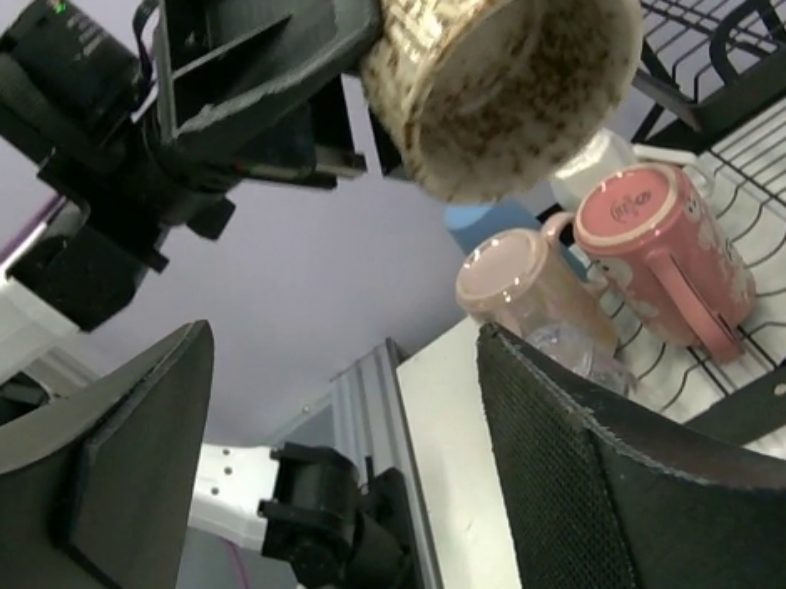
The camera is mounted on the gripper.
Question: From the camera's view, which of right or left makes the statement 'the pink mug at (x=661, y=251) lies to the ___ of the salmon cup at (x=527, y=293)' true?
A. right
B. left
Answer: A.

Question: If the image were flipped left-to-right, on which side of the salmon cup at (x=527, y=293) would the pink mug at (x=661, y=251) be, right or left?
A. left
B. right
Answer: A.

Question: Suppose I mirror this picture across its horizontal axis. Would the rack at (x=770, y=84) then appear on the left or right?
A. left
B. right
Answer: B.

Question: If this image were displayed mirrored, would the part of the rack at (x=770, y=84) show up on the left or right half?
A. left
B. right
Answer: A.

